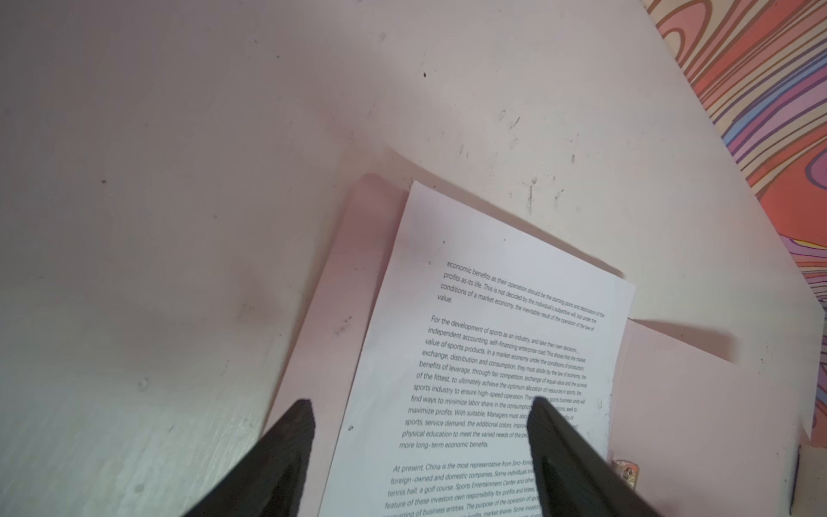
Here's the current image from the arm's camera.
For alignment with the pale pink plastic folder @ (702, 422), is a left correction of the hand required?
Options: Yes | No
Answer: No
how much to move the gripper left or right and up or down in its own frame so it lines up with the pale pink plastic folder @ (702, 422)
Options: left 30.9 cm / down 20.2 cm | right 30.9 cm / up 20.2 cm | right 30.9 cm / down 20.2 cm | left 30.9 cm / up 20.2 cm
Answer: right 30.9 cm / down 20.2 cm
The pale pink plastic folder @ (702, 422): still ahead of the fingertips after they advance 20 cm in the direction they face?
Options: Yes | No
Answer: No
